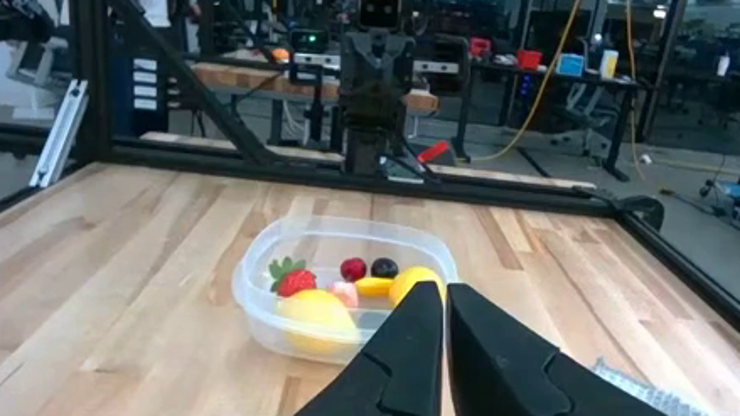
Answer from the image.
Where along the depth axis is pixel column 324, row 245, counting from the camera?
51cm.
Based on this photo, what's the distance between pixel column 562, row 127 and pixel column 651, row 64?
89cm.
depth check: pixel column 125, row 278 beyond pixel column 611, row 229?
No.
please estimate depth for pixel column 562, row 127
429cm.
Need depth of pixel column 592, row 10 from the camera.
418cm.
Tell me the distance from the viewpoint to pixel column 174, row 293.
46cm.
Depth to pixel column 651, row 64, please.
428cm.
